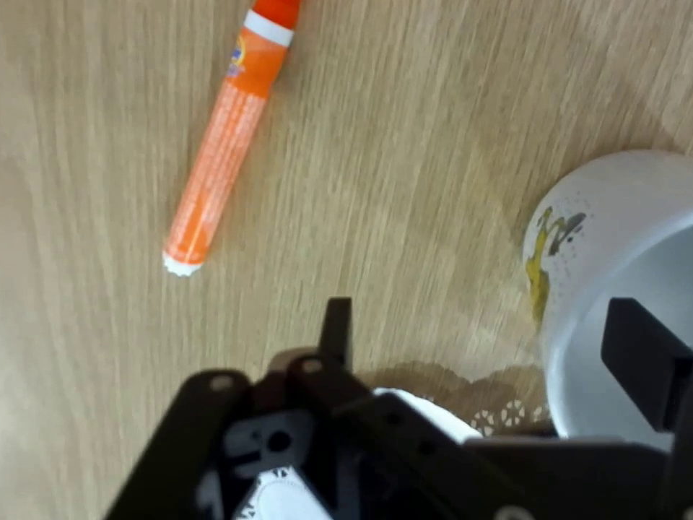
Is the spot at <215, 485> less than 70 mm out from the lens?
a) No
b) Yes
a) No
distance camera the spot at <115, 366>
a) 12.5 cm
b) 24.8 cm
b) 24.8 cm
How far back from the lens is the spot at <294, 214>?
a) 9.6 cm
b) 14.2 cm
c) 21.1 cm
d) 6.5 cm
c) 21.1 cm
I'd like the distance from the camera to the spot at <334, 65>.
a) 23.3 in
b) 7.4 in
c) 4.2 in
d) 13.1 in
b) 7.4 in
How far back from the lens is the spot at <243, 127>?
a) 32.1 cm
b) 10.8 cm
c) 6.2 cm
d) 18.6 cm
d) 18.6 cm
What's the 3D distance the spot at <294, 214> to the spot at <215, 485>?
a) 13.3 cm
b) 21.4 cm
a) 13.3 cm
